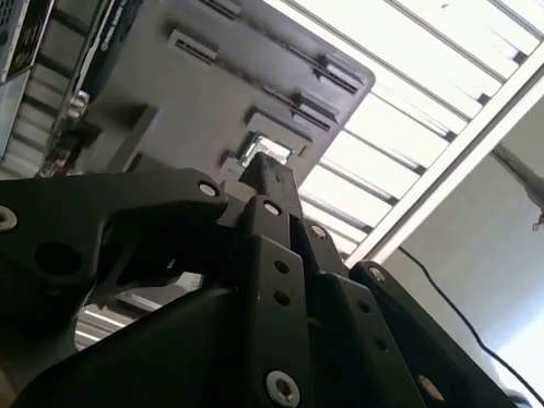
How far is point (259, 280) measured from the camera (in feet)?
0.28

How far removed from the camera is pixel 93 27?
253mm

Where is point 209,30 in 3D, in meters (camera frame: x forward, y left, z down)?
(0.319, 0.047, -0.132)

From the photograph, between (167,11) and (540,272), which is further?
(540,272)

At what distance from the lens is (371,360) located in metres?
0.08

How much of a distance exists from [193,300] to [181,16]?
286 millimetres

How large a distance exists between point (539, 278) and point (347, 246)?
0.99 m

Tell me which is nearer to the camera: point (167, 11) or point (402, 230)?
point (167, 11)

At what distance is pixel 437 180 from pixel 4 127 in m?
0.39

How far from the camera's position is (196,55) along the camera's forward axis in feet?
1.04

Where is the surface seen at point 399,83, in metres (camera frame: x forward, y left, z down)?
(0.357, -0.105, -0.100)

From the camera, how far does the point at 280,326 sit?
2.94 inches

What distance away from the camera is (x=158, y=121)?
1.181 feet

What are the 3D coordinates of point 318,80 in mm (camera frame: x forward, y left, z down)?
(343, -37, -99)

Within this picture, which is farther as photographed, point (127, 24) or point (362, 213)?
point (362, 213)

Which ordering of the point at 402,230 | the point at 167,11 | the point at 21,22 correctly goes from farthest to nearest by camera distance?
the point at 402,230, the point at 167,11, the point at 21,22

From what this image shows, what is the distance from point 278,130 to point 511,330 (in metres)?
1.29

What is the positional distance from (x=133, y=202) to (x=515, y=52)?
1.185ft

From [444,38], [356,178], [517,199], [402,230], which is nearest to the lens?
[444,38]

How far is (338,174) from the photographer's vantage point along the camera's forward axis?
404 mm

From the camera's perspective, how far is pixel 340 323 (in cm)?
8.8

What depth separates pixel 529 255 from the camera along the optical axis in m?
1.14

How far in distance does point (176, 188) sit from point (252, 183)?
0.146 ft
